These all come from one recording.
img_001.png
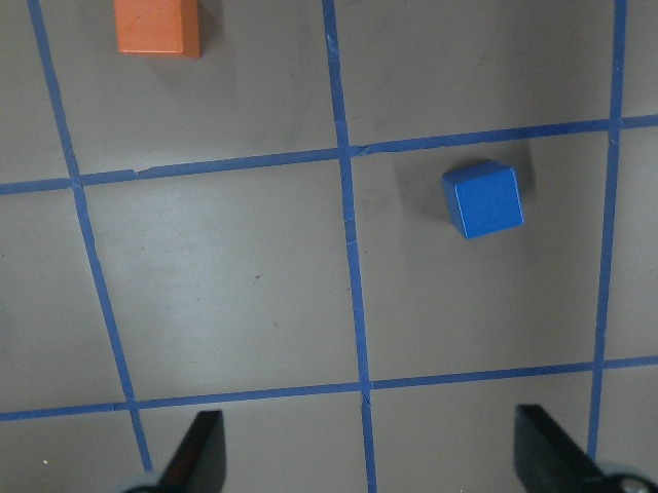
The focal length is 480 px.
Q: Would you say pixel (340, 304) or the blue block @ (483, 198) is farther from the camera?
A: Pixel (340, 304) is further.
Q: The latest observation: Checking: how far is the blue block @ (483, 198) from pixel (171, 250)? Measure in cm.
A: Around 28.3 centimeters, point to point.
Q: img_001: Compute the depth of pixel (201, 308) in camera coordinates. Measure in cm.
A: Roughly 46.8 centimeters.
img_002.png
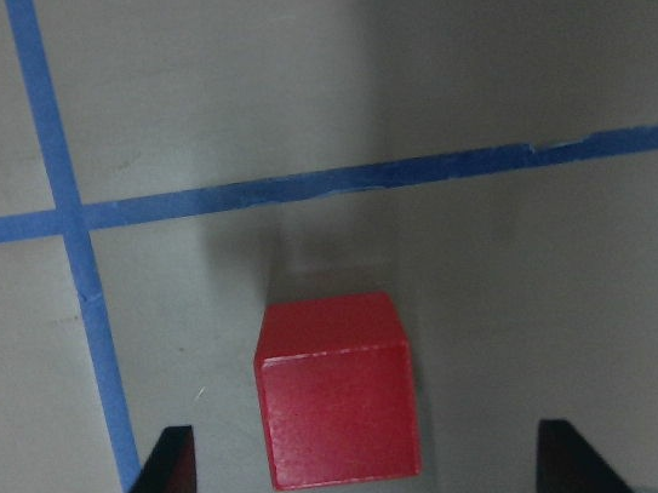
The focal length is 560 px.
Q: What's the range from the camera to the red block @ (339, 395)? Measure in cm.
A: I'd say 17.9 centimeters.
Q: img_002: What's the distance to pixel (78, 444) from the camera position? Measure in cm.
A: Looks like 23.0 centimeters.
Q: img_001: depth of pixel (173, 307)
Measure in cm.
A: About 46.8 centimeters.
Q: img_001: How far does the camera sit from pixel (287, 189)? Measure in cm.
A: Approximately 43.3 centimeters.
